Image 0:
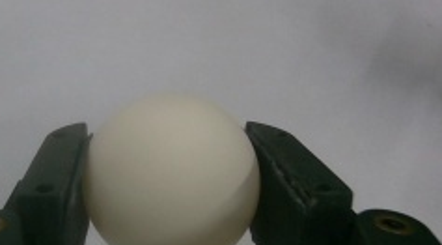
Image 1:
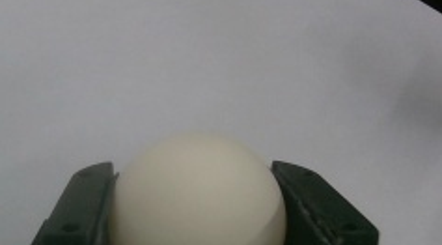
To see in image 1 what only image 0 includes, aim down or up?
Down
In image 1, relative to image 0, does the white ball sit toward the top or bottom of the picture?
Bottom
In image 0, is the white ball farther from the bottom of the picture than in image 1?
Yes
